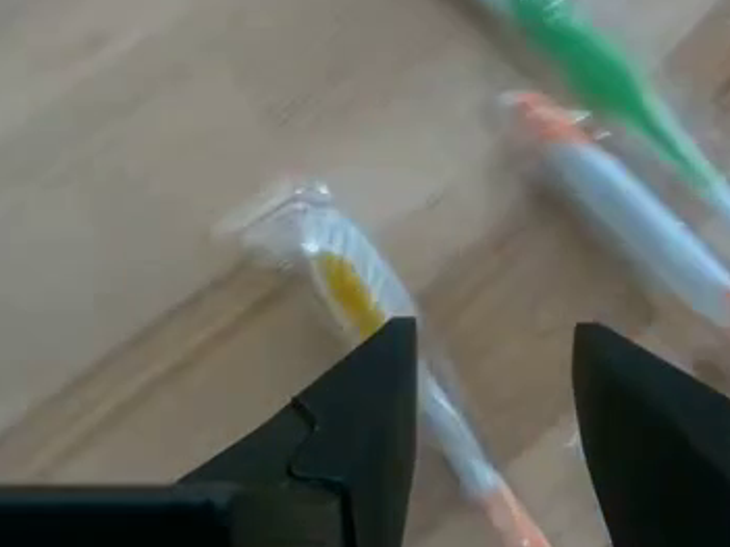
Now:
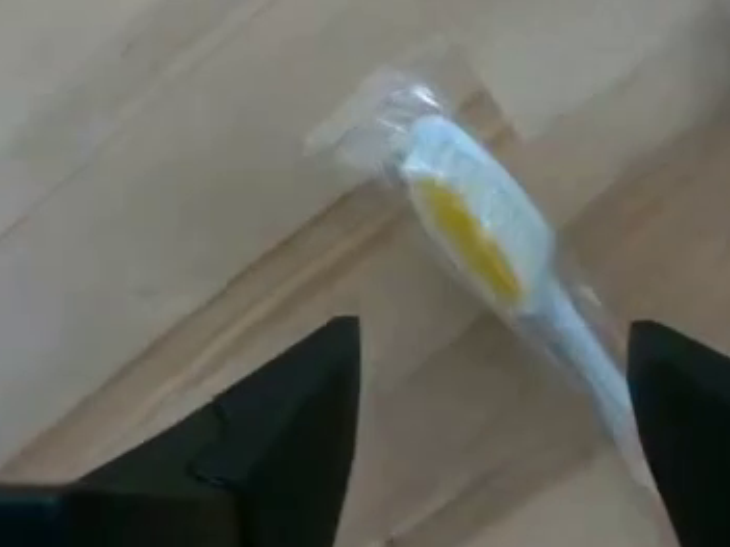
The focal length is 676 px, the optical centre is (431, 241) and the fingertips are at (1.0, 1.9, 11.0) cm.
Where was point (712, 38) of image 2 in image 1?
[501, 167]
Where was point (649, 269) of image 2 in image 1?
[475, 348]
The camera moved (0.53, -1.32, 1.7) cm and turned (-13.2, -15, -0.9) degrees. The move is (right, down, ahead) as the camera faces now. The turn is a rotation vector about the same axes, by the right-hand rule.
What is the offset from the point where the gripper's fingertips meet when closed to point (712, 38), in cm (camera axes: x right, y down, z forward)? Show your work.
Same point in image 1: (501, 167)
Lens distortion: small
With the camera's turn undone = (501, 167) rotated by (13.2, 15, 0.9) degrees = (702, -7)
Shift in y = -7 - 38 = -45 px
Pixels from centre = -7 - 241 = -248 px
Depth = (focal length · move down - pixels from centre · move ahead) / shift = (676 · (-1.32) - (-248) · 1.7) / (-45) = (-892.32 - (-421.6)) / (-45) = -470.72 / (-45) = 10.5 cm
Right of the camera = (x - centre x) · depth / focal length = (712 - 431) · 10.5 / 676 = 4.4 cm
Down from the camera = (y - centre y) · depth / focal length = (38 - 241) · 10.5 / 676 = -3.2 cm
From the fingertips = (right, down, depth) - fingertips = (4.4, -3.2, 10.5) - (1.0, 1.9, 11.0) = (3.4, -5.1, -0.5) cm
Between the fingers? no
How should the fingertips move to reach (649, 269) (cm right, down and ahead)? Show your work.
Same point in image 1: (475, 348)
Lens distortion: small
With the camera's turn undone = (475, 348) rotated by (13.2, 15, 0.9) degrees = (659, 194)
Shift in y = 194 - 269 = -75 px
Pixels from centre = 194 - 241 = -47 px
Depth = (focal length · move down - pixels from centre · move ahead) / shift = (676 · (-1.32) - (-47) · 1.7) / (-75) = (-892.32 - (-79.9)) / (-75) = -812.42 / (-75) = 10.8 cm
Right of the camera = (x - centre x) · depth / focal length = (649 - 431) · 10.8 / 676 = 3.5 cm
Down from the camera = (y - centre y) · depth / focal length = (269 - 241) · 10.8 / 676 = 0.4 cm
From the fingertips = (right, down, depth) - fingertips = (3.5, 0.4, 10.8) - (1.0, 1.9, 11.0) = (2.5, -1.5, -0.2) cm
Between the fingers? maybe
